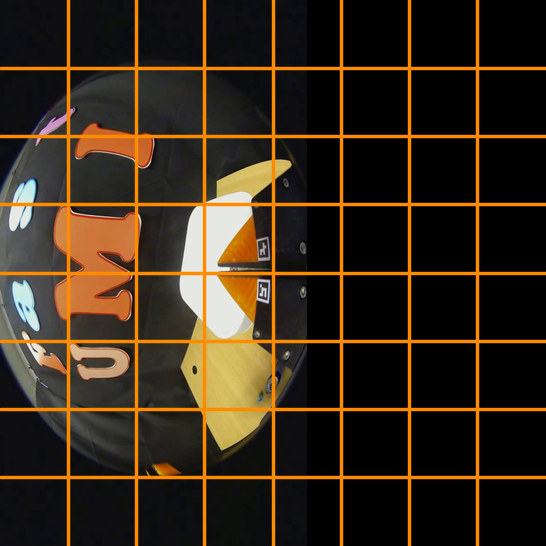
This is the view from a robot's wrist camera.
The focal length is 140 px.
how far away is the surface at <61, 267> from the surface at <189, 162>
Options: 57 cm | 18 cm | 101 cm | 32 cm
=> 57 cm
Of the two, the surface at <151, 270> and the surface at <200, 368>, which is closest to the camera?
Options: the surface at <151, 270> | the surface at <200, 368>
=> the surface at <151, 270>
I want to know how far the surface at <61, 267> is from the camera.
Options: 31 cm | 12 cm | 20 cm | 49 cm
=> 31 cm
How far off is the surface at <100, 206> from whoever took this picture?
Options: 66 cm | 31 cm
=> 31 cm
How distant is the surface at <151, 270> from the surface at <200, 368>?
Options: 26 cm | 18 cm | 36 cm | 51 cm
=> 51 cm
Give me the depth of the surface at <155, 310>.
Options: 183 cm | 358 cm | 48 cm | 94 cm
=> 48 cm
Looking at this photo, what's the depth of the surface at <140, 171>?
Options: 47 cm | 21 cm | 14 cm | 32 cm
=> 32 cm
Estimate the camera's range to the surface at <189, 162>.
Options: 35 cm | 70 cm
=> 35 cm
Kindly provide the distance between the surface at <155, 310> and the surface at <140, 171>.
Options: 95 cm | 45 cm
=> 45 cm
